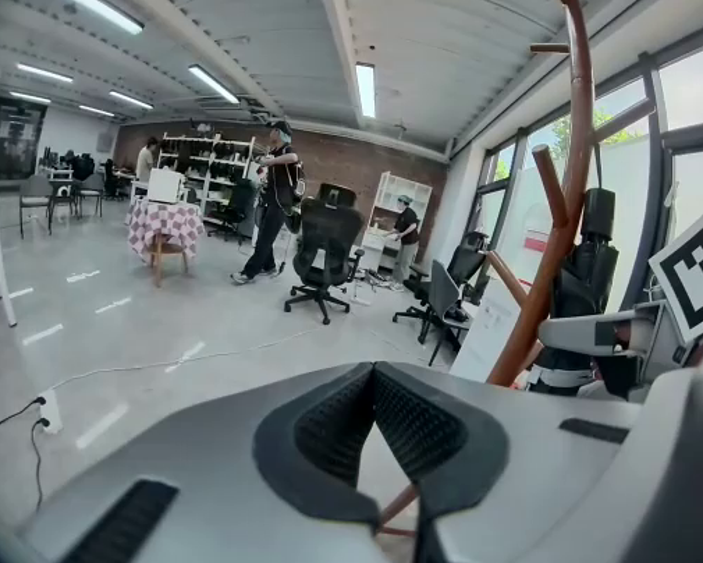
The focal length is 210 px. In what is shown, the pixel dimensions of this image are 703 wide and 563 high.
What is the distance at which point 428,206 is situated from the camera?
3.828 metres

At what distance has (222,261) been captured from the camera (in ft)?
8.382

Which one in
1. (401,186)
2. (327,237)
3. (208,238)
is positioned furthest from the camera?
(401,186)

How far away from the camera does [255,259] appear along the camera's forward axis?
7.064ft

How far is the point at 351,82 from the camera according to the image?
2.024m

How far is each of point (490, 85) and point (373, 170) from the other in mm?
2551

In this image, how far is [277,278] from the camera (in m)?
2.551

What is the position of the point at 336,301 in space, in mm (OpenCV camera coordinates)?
(-157, 206, 2145)

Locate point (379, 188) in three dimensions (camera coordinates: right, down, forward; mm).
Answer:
(511, -1755, 3719)

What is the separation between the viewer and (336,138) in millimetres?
3662

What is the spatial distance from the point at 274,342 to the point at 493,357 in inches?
54.48

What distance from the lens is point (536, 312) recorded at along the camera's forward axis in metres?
0.187

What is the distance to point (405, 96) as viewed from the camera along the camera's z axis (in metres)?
2.280

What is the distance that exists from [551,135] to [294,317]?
308.6 centimetres

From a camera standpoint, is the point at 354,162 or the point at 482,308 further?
the point at 354,162

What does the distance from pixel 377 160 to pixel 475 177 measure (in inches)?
74.73

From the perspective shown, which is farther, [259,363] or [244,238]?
[244,238]

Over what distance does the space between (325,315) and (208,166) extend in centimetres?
435.5

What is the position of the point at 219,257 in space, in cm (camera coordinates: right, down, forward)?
(-181.4, -30.4, 265.3)

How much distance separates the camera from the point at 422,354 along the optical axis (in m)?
1.734

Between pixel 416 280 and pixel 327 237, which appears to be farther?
pixel 416 280

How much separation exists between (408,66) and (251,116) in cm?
368.1

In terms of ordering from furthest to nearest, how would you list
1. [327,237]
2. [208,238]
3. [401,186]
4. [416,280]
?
[401,186] → [208,238] → [416,280] → [327,237]
